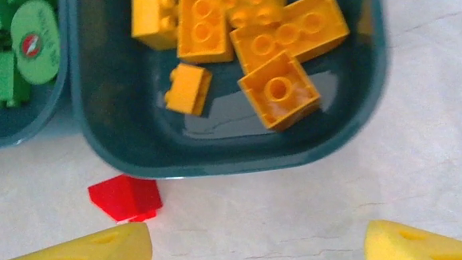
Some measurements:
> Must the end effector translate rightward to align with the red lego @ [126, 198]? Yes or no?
No.
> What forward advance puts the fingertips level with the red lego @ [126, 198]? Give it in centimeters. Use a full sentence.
The approach depth from the fingertips to the red lego @ [126, 198] is about 8.7 centimeters.
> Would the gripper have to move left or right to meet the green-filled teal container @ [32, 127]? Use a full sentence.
The lateral correction needed for the green-filled teal container @ [32, 127] is to the left.
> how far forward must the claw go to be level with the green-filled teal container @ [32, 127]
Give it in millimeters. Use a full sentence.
Along the tool axis, the green-filled teal container @ [32, 127] sits beyond the tool tip by 87 millimeters.
